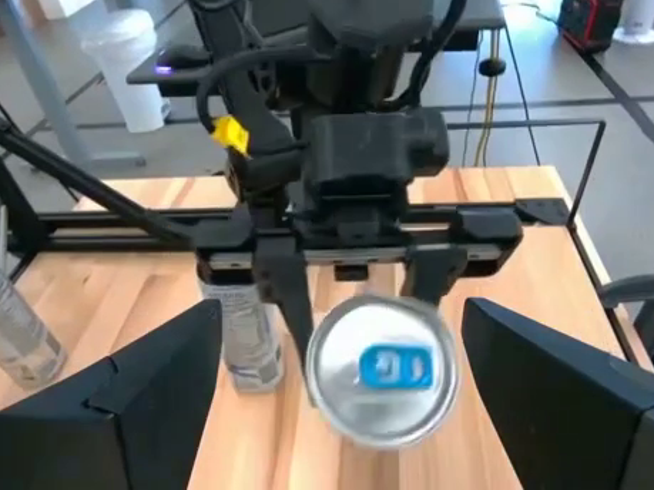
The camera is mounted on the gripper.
Which is farther out, the can @ (252, 348) or the canned beverage @ (382, 373)?
can
Not the length, the width: how wide is the canned beverage @ (382, 373) (mm)? Number only.
50
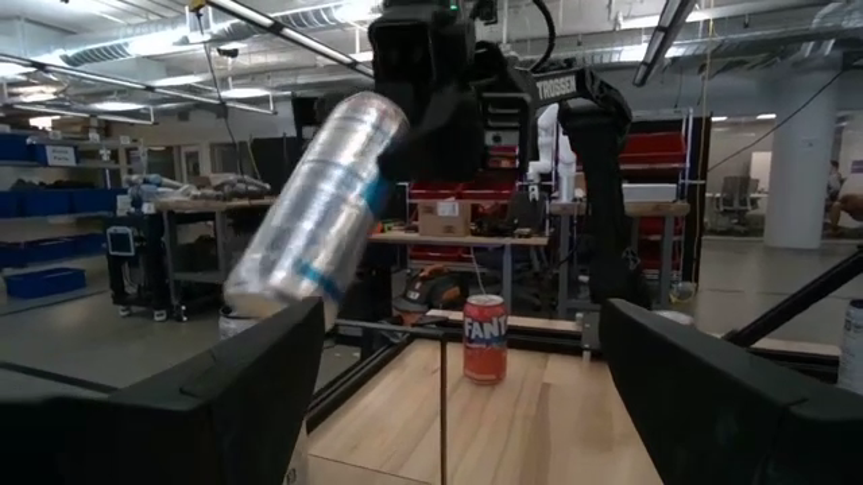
Not the length, the width: how wide is the can @ (483, 341) (mm)? Number only.
63
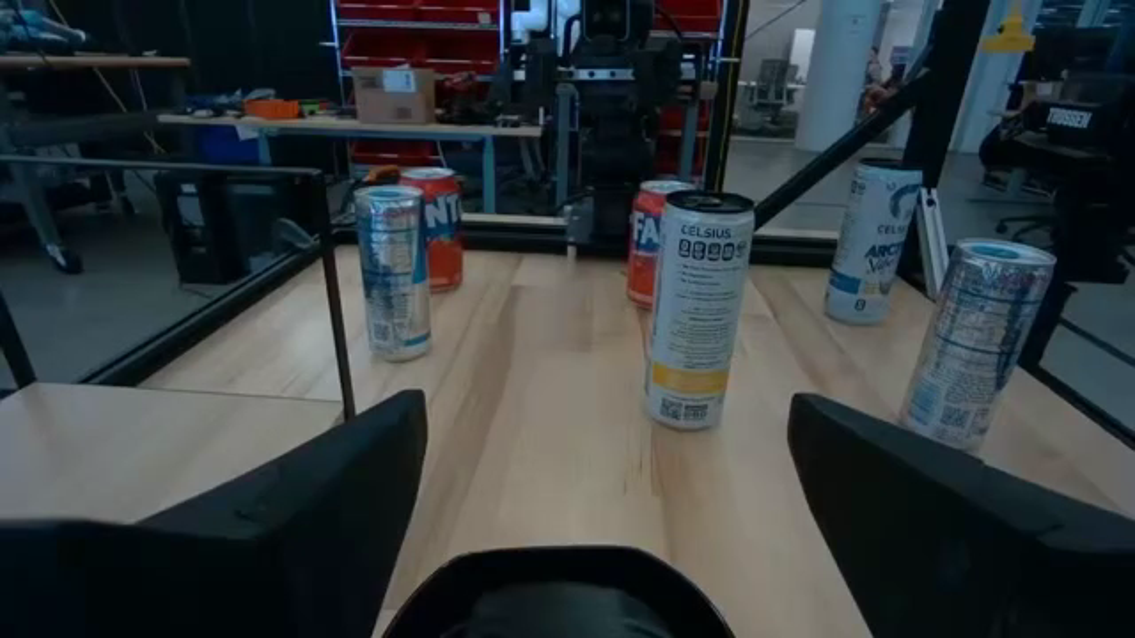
Not the length, the width: how wide is the blue-tab can @ (387, 204) (mm)? Number only.
49
